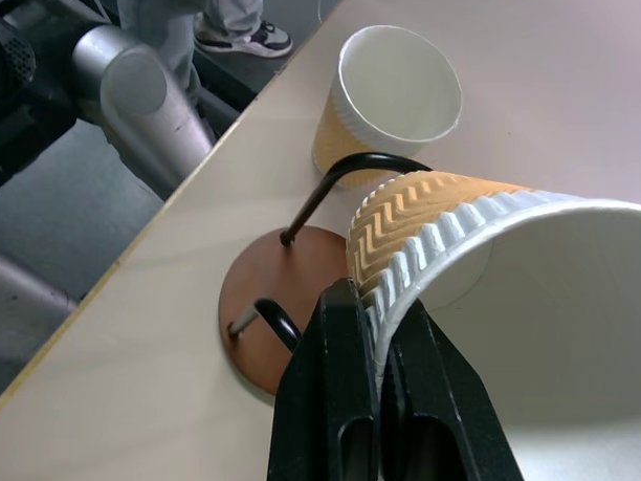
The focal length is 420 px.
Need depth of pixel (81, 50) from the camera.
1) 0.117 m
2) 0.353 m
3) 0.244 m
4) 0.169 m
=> 2
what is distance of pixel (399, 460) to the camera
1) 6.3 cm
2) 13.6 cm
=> 1
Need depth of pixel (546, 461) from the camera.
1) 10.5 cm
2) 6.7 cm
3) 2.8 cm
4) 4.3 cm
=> 1
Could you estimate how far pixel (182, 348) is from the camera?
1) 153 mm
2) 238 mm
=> 2
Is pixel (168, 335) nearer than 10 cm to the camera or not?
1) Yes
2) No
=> 2
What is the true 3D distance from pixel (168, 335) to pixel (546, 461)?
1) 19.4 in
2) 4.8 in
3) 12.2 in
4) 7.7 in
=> 4
